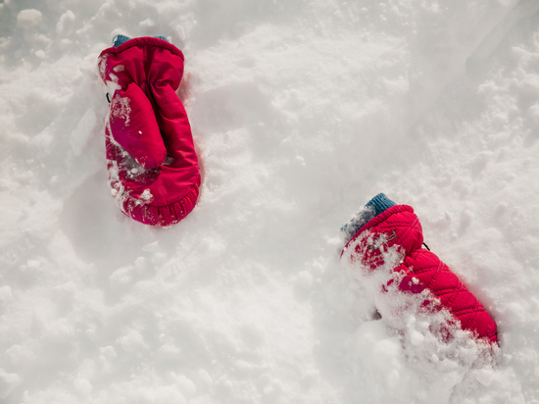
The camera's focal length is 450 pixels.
From this photo, how wide is the red mitten seen at (149, 131)? (Unit: cm) A rough figure will do.
11 cm
Please, the length of the red mitten seen at (149, 131)? (Unit: cm) A rough figure will do.
24 cm
What's the camera's distance to the knitted cuff seen at (126, 38)? (Unit: cm) A rough figure will do.
59 cm
need distance the knitted cuff seen at (126, 38) to the red mitten seen at (149, 131)
(Unit: cm) A rough figure will do.
14 cm
